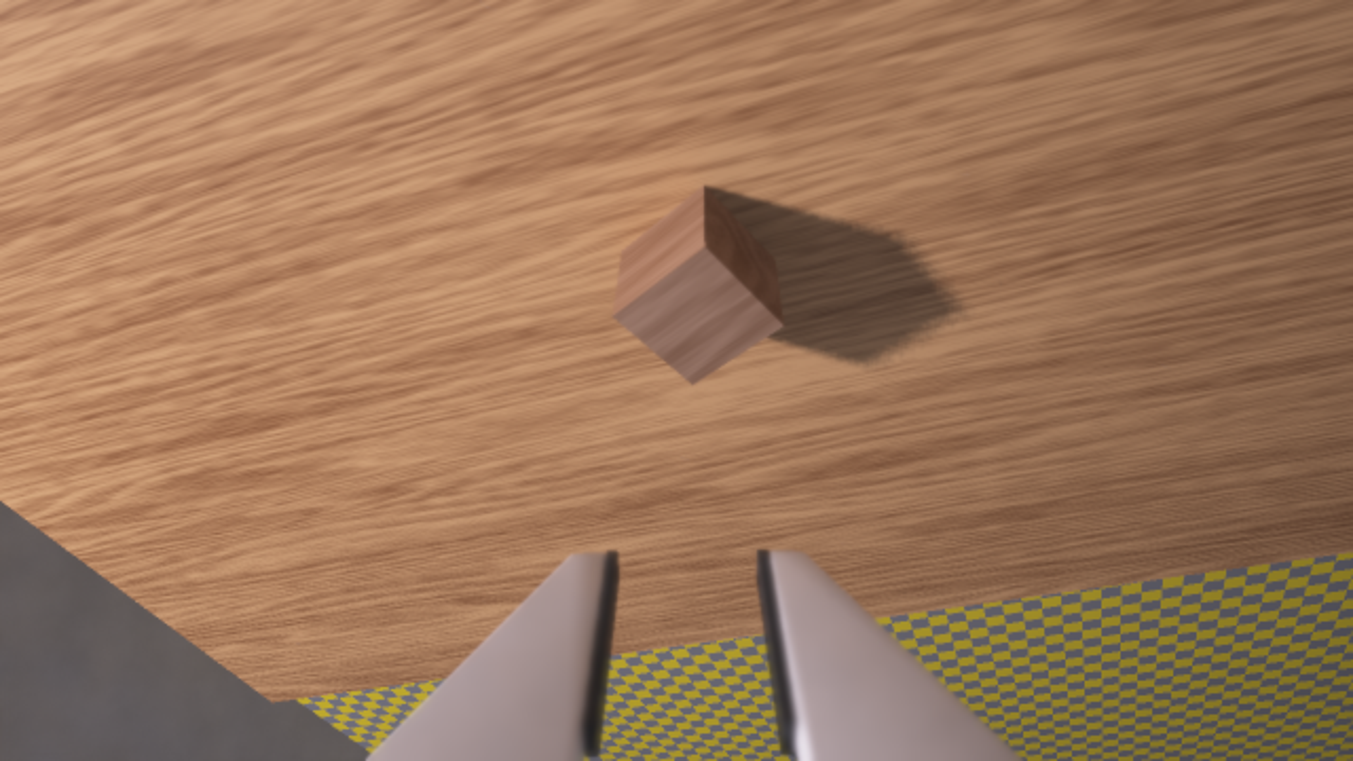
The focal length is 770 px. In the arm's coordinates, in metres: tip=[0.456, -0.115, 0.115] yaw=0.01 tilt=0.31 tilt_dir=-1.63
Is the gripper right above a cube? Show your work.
Cube: at (698, 288)
Spot straight below the gripper: (694, 111)
Error right in the image ≈ 0.002 m
Error up in the image ≈ -0.034 m
Image right, in the arm's axes = (cos(yaw), sin(yaw)) = (cos(0.01), sin(0.01)) = (1.000, 0.010)
Image up, in the arm's axes = (-sin(yaw), cos(yaw)) = (-0.010, 1.000)
Move = error right · image right + error up · image up = 0.002 · (1.000, 0.010) + (-0.034) · (-0.010, 1.000) = (0.002, -0.034) m
Goal = tip + move = (0.456, -0.115) + (0.002, -0.034) = (0.458, -0.149) m
Length of the move = √(0.002² + (-0.034)²) = 0.034 m
Lined up (within 0.02 m)? 0.034 ≥ 0.02, so no
